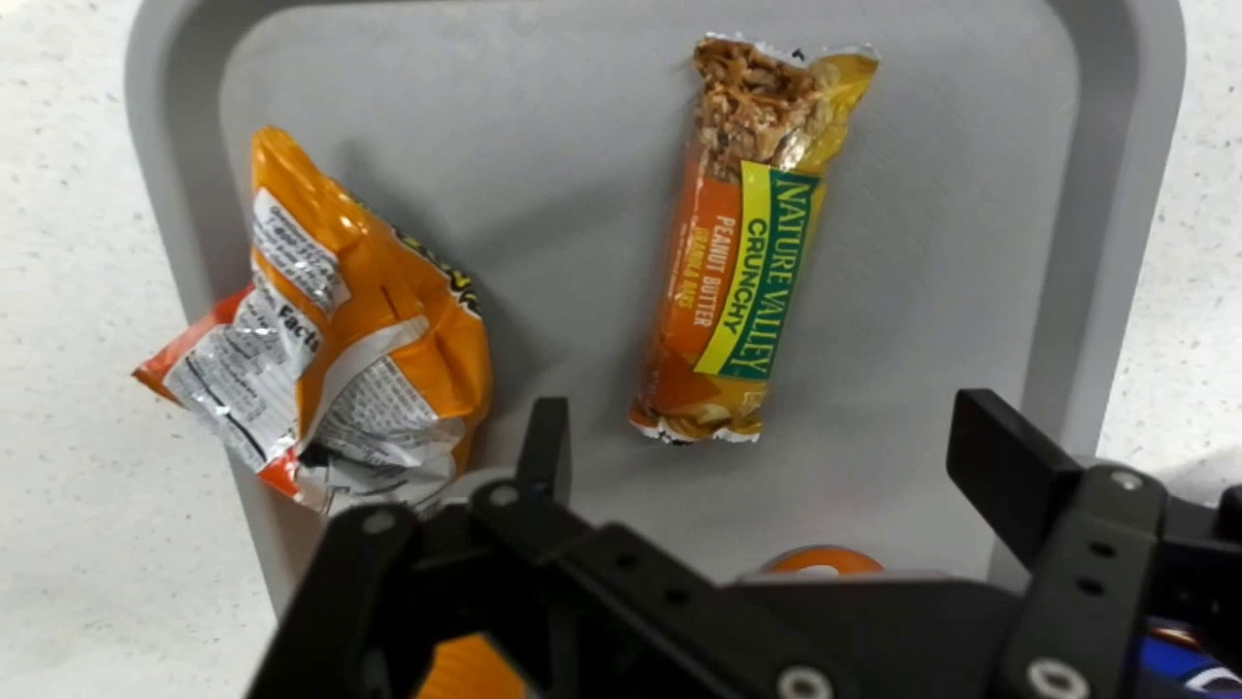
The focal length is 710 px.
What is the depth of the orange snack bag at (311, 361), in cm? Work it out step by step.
Real span ≈ 8.8 cm
Edge pixels: (235, 457), (410, 237)
Span in the image = √((410 - 235)² + (457 - 237)²) = 281 px
Depth = focal length × real span / span in the image = 710 × 8.8 / 281 = 22.2 cm
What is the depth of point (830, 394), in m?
0.253
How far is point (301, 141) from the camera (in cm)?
23.0
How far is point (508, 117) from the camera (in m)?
0.224
